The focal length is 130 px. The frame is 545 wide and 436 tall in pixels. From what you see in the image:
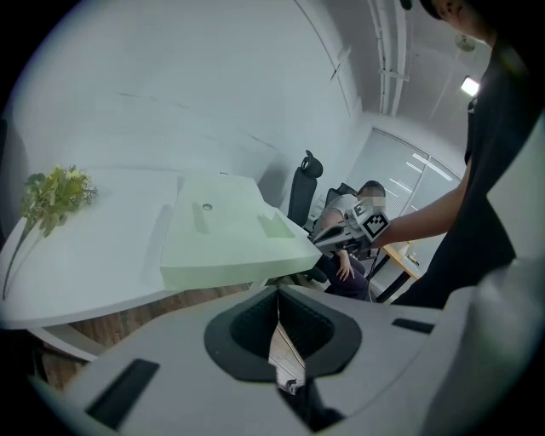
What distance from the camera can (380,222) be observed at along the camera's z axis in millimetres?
239

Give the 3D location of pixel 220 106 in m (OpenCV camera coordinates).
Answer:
(-0.271, -0.571, 0.506)

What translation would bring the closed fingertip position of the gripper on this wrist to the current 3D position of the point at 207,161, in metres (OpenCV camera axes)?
(-0.382, -0.374, 0.529)

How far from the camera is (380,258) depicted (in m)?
1.42

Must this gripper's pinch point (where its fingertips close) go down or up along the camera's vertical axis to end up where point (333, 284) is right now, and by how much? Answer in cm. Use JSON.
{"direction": "down", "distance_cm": 46.1}

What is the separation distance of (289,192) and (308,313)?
1.37 m

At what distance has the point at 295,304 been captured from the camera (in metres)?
0.08

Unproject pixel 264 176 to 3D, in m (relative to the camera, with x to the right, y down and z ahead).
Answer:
(-0.079, -0.341, 1.016)

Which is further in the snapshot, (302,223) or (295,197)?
(302,223)

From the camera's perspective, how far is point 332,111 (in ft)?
3.65

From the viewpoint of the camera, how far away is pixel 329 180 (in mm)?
2018

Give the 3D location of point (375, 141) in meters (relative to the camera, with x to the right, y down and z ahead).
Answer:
(1.695, -1.289, 1.636)

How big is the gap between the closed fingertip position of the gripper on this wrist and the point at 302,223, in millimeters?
1121

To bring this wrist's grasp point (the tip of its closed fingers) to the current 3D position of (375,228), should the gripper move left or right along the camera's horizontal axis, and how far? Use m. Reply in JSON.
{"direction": "right", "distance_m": 0.222}

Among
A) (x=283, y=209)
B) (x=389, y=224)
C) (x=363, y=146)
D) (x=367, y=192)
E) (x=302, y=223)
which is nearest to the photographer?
(x=389, y=224)

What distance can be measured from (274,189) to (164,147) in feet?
2.98

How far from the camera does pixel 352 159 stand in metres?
1.90

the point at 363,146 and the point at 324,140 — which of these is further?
the point at 363,146

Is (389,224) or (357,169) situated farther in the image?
(357,169)

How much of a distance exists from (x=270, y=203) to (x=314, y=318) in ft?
4.03

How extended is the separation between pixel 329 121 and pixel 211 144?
1.31 metres

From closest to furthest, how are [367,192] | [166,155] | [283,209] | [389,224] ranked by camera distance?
[389,224] < [166,155] < [367,192] < [283,209]

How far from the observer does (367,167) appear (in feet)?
5.86

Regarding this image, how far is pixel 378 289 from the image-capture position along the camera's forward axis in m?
1.57

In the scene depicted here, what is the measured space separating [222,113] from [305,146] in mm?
858

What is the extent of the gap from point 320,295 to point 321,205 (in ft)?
6.40

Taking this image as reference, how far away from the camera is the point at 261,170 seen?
963 millimetres
